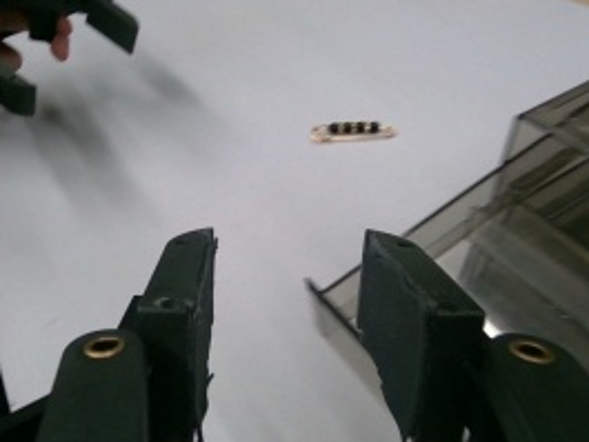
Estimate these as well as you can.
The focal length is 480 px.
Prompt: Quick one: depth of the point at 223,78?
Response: 39.8 cm

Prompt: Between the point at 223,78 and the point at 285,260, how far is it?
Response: 19.8 cm

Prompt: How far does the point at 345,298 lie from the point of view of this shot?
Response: 14.5 cm

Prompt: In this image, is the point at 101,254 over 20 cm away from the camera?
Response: Yes

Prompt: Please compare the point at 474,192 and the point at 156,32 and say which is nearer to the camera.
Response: The point at 474,192

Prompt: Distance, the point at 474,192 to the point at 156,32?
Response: 39.8 cm

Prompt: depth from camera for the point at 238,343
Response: 23.7 cm

